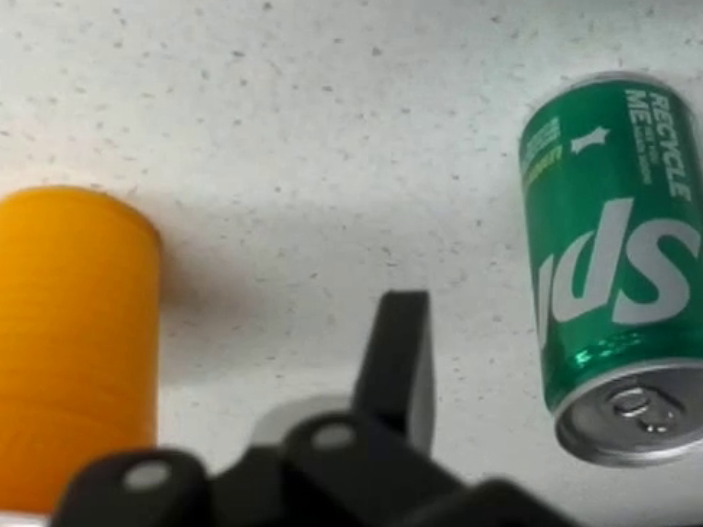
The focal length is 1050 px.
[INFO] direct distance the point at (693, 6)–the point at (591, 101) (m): 0.040
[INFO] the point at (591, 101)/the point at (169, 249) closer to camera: point at (591, 101)
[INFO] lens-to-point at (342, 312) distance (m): 0.409
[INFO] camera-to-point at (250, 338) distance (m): 0.425
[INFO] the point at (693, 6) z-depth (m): 0.286
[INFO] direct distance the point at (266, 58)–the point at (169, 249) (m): 0.097
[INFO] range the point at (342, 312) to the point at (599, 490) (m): 0.206
